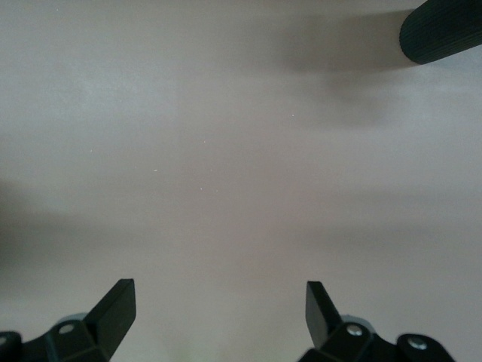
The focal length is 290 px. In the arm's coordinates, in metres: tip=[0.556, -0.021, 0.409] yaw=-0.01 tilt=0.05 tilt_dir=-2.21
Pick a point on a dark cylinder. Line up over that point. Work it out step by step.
Dark cylinder: pixel (442, 28)
Going straight down, the gripper lands at: (241, 180)
Error right in the image ≈ 0.279 m
Error up in the image ≈ 0.226 m
Image right, in the arm's axes = (cos(yaw), sin(yaw)) = (cos(-0.01), sin(-0.01)) = (1.000, -0.010)
Image up, in the arm's axes = (-sin(yaw), cos(yaw)) = (0.010, 1.000)
Move = error right · image right + error up · image up = 0.279 · (1.000, -0.010) + 0.226 · (0.010, 1.000) = (0.281, 0.223) m
Goal = tip + move = (0.556, -0.021) + (0.281, 0.223) = (0.837, 0.202) m
Length of the move = √(0.281² + 0.223²) = 0.359 m
Lined up before the move (within 0.02 m)? 0.359 ≥ 0.02, so no
